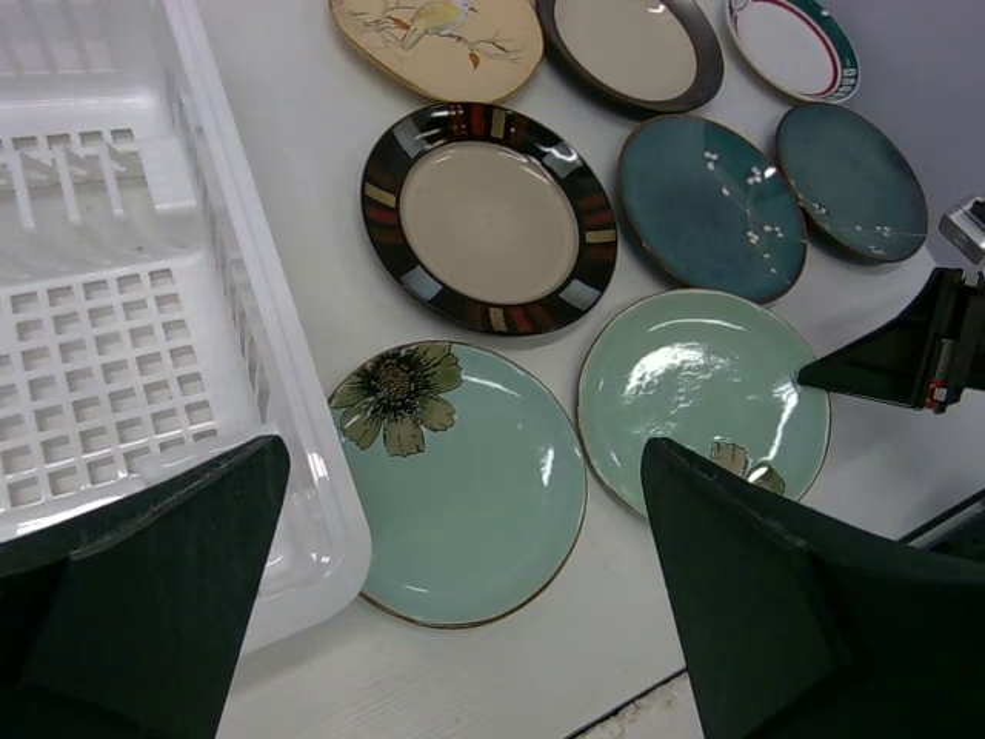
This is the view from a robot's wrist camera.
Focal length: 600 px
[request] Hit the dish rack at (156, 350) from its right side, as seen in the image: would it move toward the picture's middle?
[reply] No.
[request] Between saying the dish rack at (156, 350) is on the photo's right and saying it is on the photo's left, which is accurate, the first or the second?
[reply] The second.
